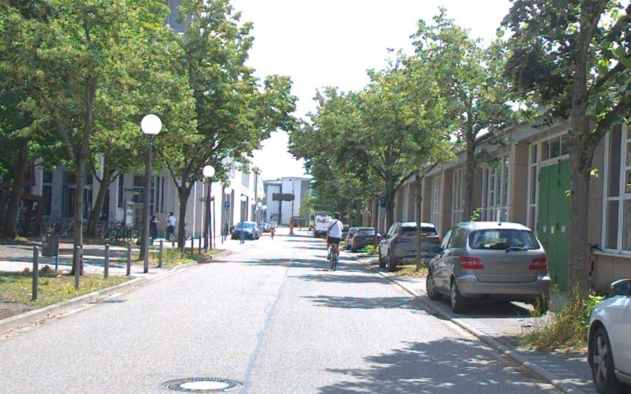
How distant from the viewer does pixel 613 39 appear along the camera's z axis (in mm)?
12418

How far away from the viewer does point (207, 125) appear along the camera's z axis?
36720mm

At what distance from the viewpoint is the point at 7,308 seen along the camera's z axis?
13.9 metres

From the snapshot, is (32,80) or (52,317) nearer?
(52,317)

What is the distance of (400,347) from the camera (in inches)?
462

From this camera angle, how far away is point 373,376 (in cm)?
945

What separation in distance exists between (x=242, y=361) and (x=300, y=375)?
1.08m

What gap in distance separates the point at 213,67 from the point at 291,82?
4871 millimetres

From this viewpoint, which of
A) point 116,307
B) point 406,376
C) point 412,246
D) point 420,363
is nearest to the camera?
point 406,376

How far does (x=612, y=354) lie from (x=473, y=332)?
5.39 meters

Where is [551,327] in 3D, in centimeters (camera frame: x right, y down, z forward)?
(314, 165, 1236)

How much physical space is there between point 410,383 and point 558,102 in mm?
6817

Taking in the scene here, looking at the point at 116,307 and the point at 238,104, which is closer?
the point at 116,307

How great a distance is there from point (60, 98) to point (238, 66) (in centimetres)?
1906

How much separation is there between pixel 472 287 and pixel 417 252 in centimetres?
1517

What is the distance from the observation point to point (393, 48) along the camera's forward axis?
40034 millimetres

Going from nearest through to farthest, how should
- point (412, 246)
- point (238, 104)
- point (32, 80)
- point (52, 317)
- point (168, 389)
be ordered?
point (168, 389) → point (52, 317) → point (32, 80) → point (412, 246) → point (238, 104)

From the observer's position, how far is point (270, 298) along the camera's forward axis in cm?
1856

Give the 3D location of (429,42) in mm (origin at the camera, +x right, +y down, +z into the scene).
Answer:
(2720, -3499, 22411)

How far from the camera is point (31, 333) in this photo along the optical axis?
11980 mm

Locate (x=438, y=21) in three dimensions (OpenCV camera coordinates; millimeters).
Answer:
(2795, -3782, 21371)

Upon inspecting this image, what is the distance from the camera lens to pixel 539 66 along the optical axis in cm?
1445
